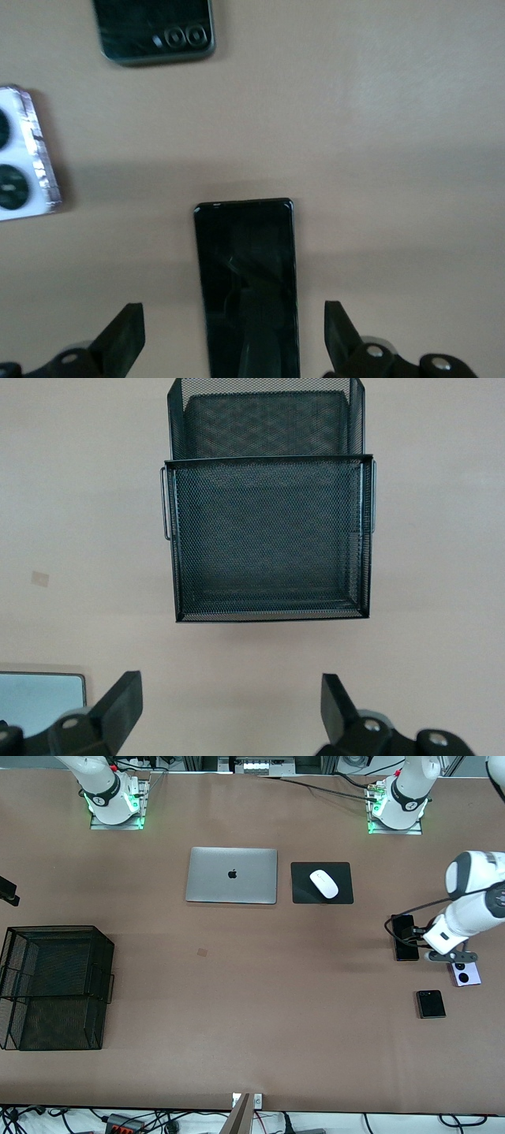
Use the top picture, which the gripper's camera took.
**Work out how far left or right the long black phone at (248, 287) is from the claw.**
right by 0.5 centimeters

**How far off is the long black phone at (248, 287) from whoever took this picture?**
22.9 centimeters

